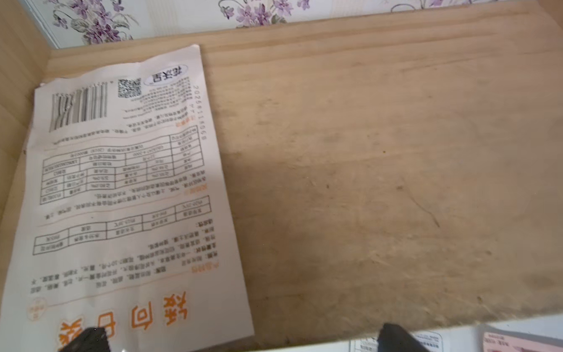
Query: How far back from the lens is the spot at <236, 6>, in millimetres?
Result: It's about 344 mm away.
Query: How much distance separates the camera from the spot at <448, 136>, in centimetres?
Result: Its depth is about 17.6 cm.
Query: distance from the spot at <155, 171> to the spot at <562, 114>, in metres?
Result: Around 0.238 m, point to point.
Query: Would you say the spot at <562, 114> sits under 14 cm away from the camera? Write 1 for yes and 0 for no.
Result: 0
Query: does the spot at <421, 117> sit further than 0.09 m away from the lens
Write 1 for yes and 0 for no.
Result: 1
